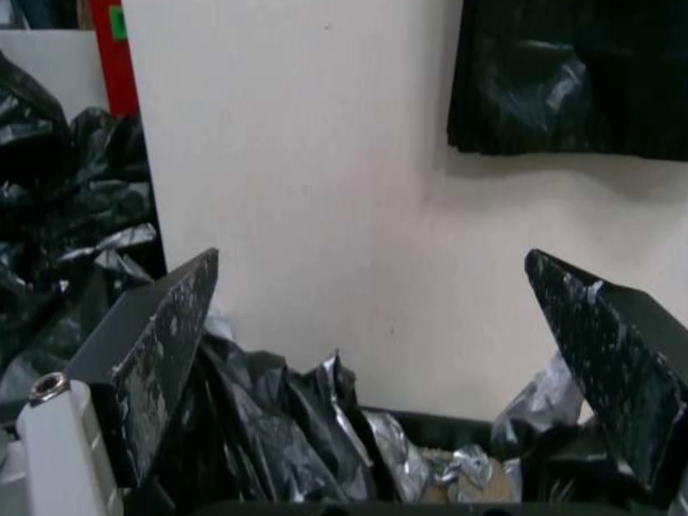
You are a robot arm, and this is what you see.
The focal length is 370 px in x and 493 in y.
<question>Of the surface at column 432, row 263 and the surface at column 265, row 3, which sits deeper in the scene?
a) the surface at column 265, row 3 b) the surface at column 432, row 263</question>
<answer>b) the surface at column 432, row 263</answer>
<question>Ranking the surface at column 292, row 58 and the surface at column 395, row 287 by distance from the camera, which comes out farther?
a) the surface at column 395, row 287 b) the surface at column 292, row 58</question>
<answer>a) the surface at column 395, row 287</answer>
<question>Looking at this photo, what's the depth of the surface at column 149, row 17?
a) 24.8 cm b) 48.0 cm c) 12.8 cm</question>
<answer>b) 48.0 cm</answer>
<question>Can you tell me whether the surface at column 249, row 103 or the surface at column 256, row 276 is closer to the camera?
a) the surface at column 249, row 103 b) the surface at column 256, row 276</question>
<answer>a) the surface at column 249, row 103</answer>
